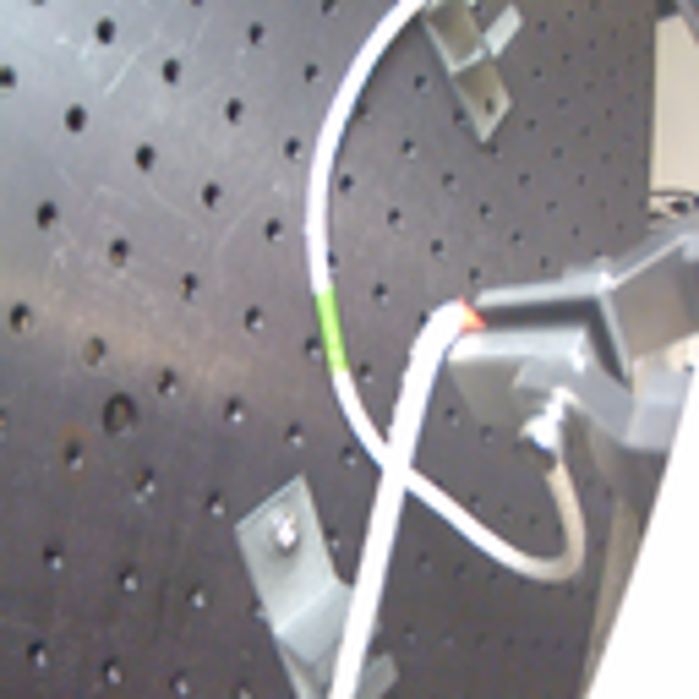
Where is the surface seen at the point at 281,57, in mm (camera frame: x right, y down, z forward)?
(-26, -79, 194)

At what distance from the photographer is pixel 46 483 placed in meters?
0.150

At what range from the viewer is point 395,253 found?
0.224 metres

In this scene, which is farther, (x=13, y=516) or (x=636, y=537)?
(x=636, y=537)

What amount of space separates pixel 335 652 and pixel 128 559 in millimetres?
70

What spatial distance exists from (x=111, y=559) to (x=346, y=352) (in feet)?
0.326

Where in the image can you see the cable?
(401, 455)

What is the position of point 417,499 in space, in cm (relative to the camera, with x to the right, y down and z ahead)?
(2.6, 4.5, 23.2)

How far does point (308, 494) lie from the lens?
19.9 cm

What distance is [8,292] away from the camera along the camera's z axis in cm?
14.3

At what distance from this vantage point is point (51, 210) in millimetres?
168

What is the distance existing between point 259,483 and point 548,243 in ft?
0.587

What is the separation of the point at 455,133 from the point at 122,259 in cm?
14.6

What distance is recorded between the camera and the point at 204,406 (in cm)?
18.0

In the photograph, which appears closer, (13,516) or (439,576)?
(13,516)

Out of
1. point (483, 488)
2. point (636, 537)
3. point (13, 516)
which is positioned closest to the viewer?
point (13, 516)

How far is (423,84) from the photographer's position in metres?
0.235

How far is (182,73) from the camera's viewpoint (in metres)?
0.173

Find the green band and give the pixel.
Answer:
[335, 335]
